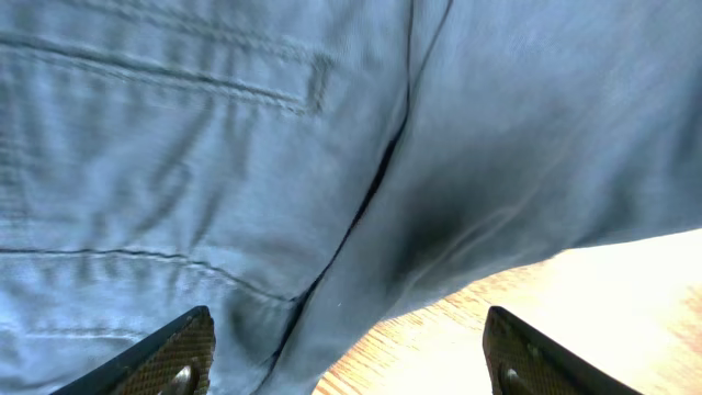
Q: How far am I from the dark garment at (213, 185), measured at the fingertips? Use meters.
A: 0.055 m
